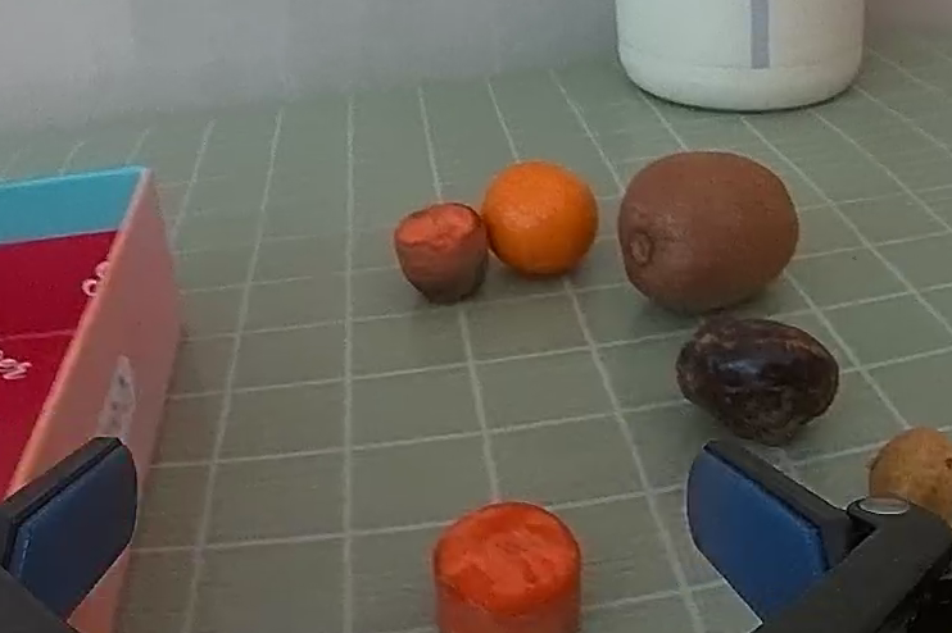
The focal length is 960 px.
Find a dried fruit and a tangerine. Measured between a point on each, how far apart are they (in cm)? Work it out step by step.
Dried fruit: pixel (767, 379), depth ≈ 21.4 cm
Tangerine: pixel (539, 212), depth ≈ 31.1 cm
Gap across the image ≈ 5.9 cm
Depth gap = 31.1 − 21.4 = 9.7 cm
Total distance = √(gap across the image² + depth gap²) = √(5.9² + 9.7²) = 11.4 cm
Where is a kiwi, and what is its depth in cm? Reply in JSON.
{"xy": [710, 223], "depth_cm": 27.3}
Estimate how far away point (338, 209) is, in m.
0.395
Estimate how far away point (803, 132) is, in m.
0.410
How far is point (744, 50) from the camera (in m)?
0.421
